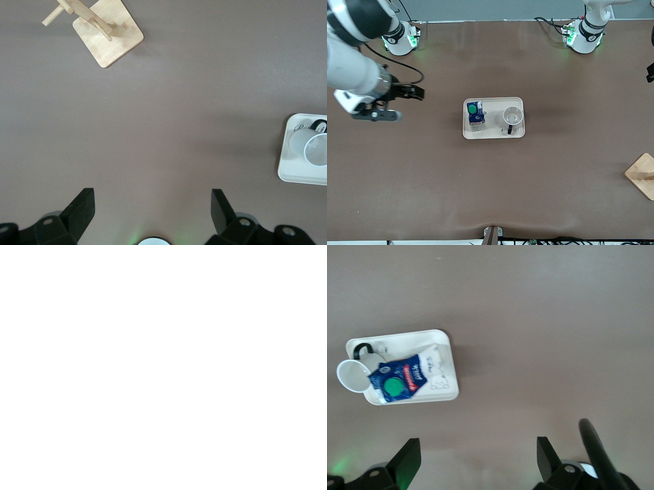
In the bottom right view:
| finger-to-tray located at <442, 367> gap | 44.4 centimeters |
